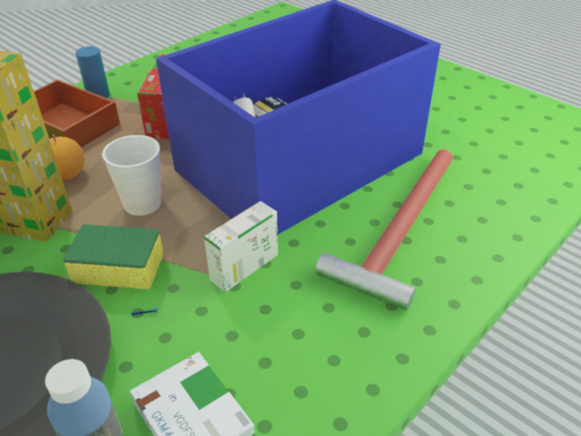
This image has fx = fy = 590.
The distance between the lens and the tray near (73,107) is 96.3 cm.
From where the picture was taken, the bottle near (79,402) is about 44.6 cm away.
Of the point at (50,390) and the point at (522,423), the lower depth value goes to the point at (50,390).
